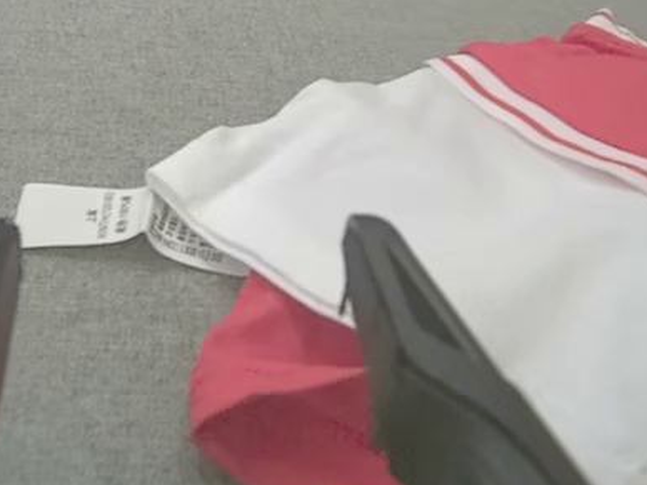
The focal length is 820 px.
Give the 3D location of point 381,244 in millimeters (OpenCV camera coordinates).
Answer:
(7, 0, 103)

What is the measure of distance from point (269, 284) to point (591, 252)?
6.8 cm

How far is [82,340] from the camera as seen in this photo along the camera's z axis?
172 mm

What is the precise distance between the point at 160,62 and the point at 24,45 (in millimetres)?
46

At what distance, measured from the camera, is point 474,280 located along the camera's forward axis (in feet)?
0.591

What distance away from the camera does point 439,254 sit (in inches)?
7.38

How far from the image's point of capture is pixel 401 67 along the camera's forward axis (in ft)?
0.944

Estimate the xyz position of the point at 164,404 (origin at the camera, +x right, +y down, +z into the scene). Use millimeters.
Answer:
(-32, 33, 166)

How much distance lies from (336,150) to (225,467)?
91 mm

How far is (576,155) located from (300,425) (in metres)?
0.112

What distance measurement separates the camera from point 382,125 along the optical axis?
224 millimetres

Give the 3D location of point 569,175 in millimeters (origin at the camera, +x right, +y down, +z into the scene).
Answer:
(60, -17, 215)

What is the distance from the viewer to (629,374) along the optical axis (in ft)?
0.533

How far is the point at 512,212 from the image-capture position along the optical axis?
0.201 metres

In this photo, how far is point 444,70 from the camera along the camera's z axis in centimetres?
26.3

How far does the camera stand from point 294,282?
0.580ft
